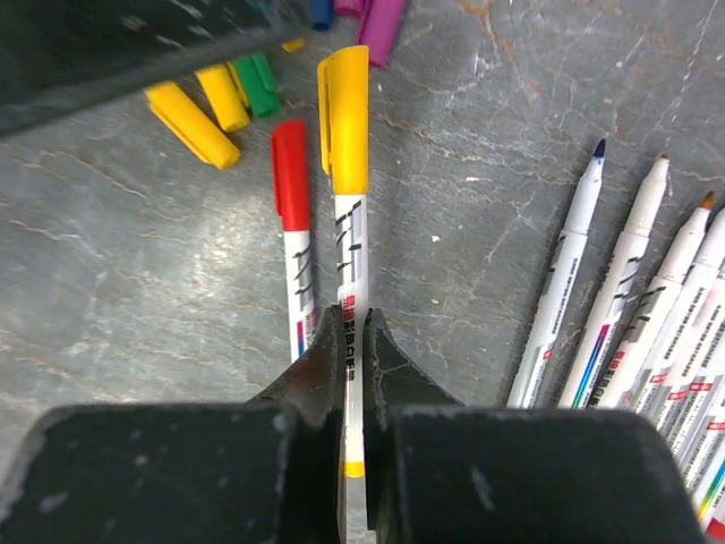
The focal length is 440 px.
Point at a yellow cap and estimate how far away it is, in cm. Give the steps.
Position in the image: (343, 70)
Edge pixels: (343, 49), (343, 194)
Span in the image = 194 − 49 = 145 px
True span ≈ 4.0 cm
Depth = focal length × true span ÷ span in the image = 440 × 4.0 ÷ 145 = 12.1 cm
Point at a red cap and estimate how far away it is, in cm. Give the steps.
Position in the image: (288, 144)
Edge pixels: (287, 122), (293, 230)
Span in the image = √((293 − 287)² + (230 − 122)²) = 108 px
True span ≈ 4.1 cm
Depth = focal length × true span ÷ span in the image = 440 × 4.1 ÷ 108 = 16.7 cm
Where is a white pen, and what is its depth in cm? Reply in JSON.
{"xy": [562, 271], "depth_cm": 16.8}
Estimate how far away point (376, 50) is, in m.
0.159
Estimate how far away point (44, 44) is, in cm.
6.4
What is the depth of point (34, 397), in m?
0.201
